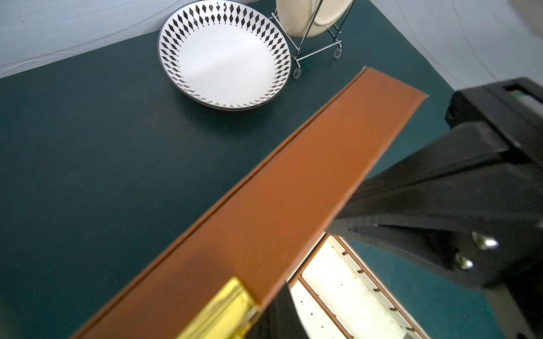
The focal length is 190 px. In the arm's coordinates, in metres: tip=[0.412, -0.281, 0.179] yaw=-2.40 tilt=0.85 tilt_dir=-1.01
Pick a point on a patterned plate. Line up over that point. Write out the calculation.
Patterned plate: at (225, 54)
Going straight down, the gripper lands at: (242, 252)
Gap right in the picture ≈ -0.045 m
Gap up in the picture ≈ 0.303 m
Picture right, in the arm's axes = (cos(yaw), sin(yaw)) = (cos(-2.40), sin(-2.40)) = (-0.737, -0.675)
Picture up, in the arm's axes = (-sin(yaw), cos(yaw)) = (0.675, -0.737)
Move = gap right × picture right + gap up × picture up = -0.045 × (-0.737, -0.675) + 0.303 × (0.675, -0.737) = (0.238, -0.193) m
New position = tip + move = (0.412, -0.281) + (0.238, -0.193) = (0.650, -0.474) m
Length of the move = √(0.238² + (-0.193)²) = 0.306 m
Lined up before the move (within 0.02 m)? 0.306 ≥ 0.02, so no
